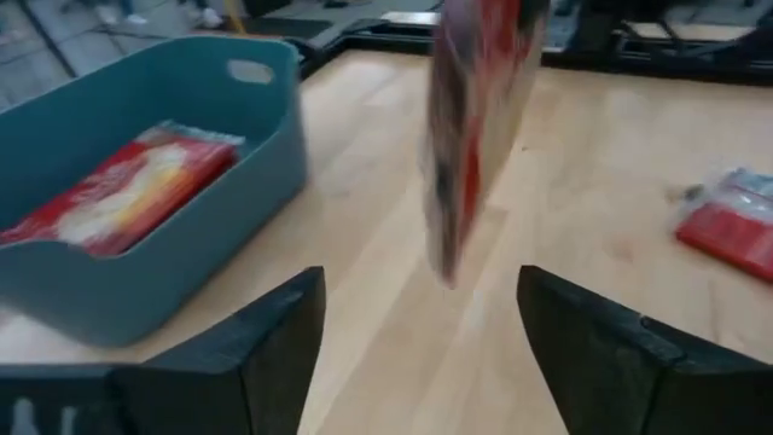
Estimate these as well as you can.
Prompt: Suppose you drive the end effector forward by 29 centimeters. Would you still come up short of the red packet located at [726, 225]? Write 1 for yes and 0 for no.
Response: 0

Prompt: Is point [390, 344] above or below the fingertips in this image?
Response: below

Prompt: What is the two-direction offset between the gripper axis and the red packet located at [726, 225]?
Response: 22.7 centimeters right, then 4.1 centimeters down

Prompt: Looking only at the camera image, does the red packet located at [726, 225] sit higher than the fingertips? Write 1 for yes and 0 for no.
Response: 1

